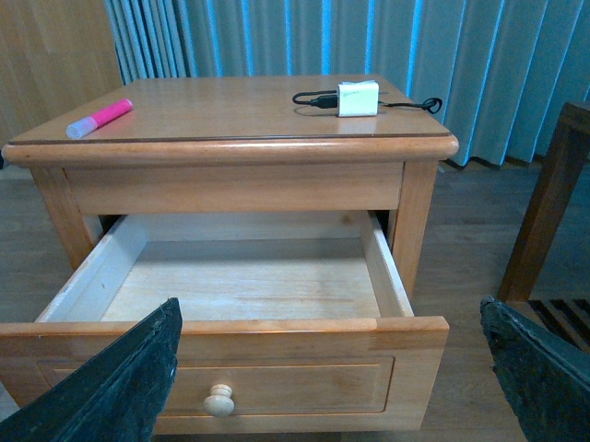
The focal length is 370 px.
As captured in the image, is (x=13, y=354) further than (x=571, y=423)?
Yes

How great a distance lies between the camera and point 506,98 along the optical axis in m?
1.36

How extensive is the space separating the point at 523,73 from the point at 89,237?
1.47 meters

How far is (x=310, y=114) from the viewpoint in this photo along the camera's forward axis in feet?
1.50

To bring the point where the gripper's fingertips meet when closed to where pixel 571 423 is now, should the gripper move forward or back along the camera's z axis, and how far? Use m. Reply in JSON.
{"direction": "back", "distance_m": 0.029}

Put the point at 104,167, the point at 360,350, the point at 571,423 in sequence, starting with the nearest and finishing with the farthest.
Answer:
the point at 571,423, the point at 360,350, the point at 104,167

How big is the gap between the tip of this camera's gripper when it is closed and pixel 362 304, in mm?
356

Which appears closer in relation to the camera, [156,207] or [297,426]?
[297,426]

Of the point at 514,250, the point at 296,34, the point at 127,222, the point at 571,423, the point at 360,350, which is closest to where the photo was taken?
the point at 571,423

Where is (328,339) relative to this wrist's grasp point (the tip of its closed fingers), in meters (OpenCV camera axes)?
(0.018, 0.065, 0.181)

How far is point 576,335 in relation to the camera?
684mm

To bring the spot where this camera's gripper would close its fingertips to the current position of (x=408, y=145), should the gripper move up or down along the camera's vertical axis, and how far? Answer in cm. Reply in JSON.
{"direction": "up", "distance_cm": 10.6}

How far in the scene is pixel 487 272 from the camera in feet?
3.04

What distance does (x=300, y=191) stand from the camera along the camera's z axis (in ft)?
1.36

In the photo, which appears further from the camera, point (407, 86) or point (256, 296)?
point (407, 86)

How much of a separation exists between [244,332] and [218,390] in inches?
2.63

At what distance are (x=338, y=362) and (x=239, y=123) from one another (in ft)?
0.92

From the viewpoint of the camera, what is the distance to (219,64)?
1.34 metres

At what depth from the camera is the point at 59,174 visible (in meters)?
0.41

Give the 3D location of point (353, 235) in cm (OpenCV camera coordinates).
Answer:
(8.8, 1.5, 55.7)

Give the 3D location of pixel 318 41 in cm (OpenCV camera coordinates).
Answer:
(8.3, -66.5, 132.1)

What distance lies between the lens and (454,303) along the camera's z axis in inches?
33.01

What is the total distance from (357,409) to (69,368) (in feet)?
0.82

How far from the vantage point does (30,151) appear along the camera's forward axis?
38.2 cm

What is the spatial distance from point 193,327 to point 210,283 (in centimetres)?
20.3

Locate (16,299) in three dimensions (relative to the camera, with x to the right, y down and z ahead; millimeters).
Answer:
(-687, 183, 893)

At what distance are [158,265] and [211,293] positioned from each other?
104mm
